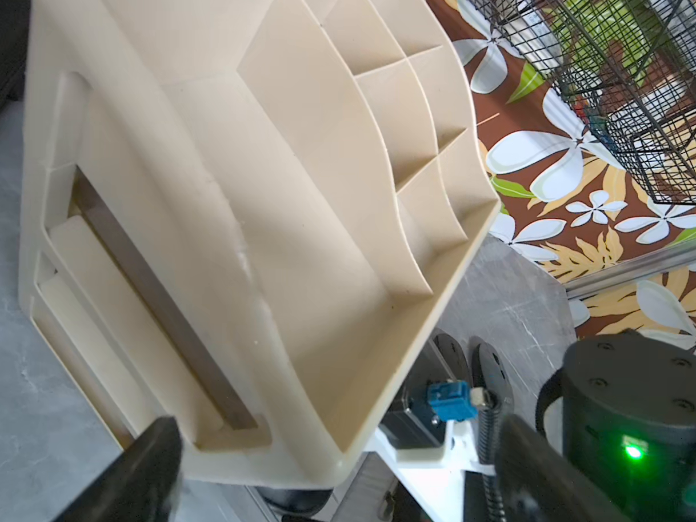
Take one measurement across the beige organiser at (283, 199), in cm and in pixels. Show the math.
Actual size ≈ 24.1 cm
Edge pixels: (22, 199), (485, 233)
Size in pixels = √((485 − 22)² + (233 − 199)²) = 464 px
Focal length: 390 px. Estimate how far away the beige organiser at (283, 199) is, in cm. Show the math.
Depth = focal length × actual size / size in pixels = 390 × 24.1 / 464 = 20.3 cm
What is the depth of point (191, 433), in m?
0.168
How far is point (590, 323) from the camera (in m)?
0.874
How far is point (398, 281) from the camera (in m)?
0.214
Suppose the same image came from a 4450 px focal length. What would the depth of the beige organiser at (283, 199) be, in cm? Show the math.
Depth = focal length × actual size / size in pixels = 4450 × 24.1 / 464 = 231.1 cm
